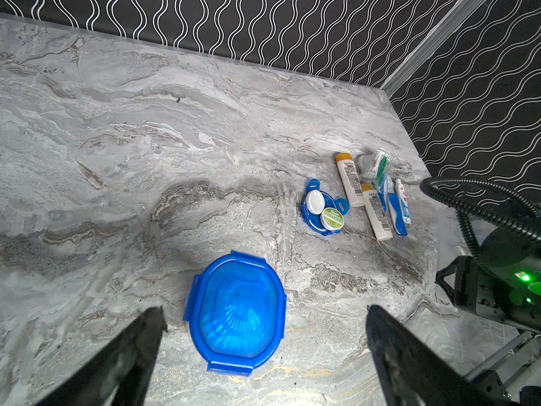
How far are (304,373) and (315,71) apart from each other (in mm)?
676

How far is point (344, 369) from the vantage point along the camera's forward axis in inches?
14.04

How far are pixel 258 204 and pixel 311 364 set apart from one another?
242 millimetres

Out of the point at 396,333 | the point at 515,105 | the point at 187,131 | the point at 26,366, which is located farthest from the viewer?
the point at 515,105

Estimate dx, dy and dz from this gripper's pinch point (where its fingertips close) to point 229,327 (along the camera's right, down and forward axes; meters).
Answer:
(-0.031, 0.046, 0.086)

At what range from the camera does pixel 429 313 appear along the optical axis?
0.466 metres

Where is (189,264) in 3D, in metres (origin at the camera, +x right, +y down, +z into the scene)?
(-0.117, 0.082, 0.325)

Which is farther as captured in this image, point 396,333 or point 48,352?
point 48,352

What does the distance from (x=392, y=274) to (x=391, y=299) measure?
0.048 meters

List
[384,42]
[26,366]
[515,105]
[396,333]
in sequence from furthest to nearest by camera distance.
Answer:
[384,42] > [515,105] > [26,366] > [396,333]

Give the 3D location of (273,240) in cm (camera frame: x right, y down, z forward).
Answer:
(0.4, 5.8, 39.4)

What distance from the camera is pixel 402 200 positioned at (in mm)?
566

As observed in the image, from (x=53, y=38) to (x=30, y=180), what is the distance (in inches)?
10.62

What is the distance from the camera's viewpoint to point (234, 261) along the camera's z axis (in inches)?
8.20

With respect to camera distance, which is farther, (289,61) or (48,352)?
(289,61)

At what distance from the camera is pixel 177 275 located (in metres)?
0.314

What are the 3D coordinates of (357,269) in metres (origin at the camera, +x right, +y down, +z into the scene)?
(0.163, 0.116, 0.440)

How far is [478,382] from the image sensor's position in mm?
437

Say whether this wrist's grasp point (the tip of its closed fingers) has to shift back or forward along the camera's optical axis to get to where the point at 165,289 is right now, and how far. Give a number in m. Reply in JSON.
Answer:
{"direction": "forward", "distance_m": 0.205}

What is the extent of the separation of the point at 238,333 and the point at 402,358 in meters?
0.137

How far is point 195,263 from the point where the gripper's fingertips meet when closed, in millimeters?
258

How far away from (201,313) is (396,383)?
0.139 m

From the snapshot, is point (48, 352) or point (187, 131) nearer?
point (48, 352)

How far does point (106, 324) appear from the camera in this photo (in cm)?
26.5

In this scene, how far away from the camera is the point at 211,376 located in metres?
0.287

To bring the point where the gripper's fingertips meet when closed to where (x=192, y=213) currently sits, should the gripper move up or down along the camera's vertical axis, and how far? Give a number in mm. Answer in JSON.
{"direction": "up", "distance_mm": 31}

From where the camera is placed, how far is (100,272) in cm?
28.1
